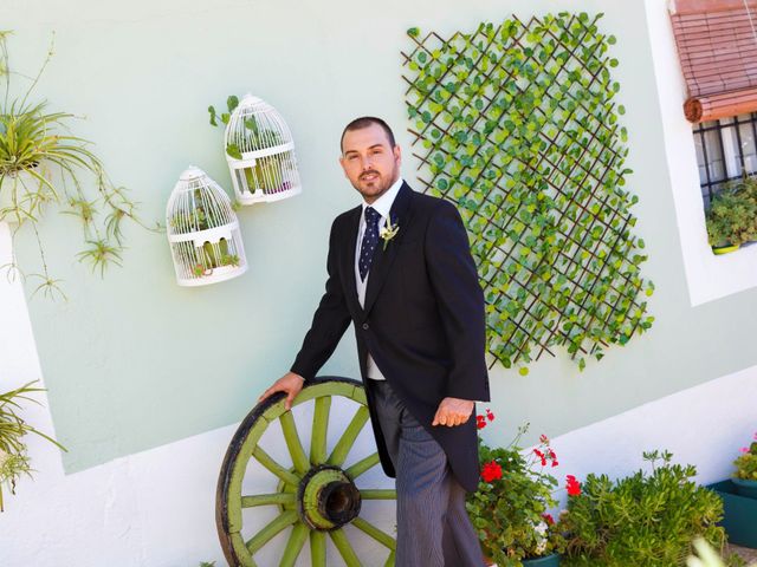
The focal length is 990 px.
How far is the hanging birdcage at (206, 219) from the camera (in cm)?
323.4
